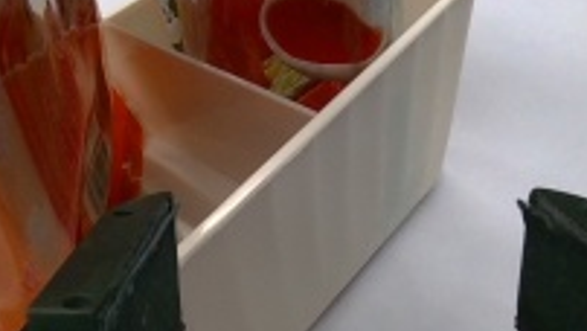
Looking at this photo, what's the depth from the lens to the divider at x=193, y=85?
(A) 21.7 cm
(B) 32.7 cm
A

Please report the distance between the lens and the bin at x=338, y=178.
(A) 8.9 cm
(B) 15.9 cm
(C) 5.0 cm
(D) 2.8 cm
B

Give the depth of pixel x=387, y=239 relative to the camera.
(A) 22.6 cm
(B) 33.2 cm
A

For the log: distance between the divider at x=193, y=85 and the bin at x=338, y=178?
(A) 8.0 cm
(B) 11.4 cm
A

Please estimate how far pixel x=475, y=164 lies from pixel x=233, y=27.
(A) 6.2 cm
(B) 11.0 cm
B

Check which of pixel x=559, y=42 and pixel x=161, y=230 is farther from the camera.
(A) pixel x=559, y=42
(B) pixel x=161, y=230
A

